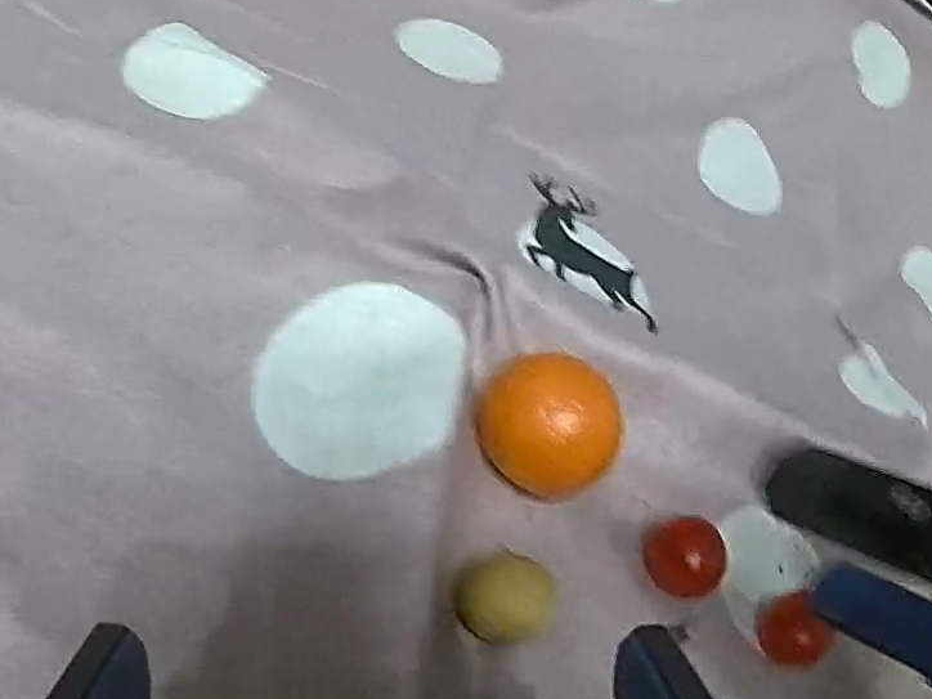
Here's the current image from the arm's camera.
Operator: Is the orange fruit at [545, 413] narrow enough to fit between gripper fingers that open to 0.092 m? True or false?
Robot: True.
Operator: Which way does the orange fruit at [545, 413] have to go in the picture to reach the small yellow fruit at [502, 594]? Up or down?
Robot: Down.
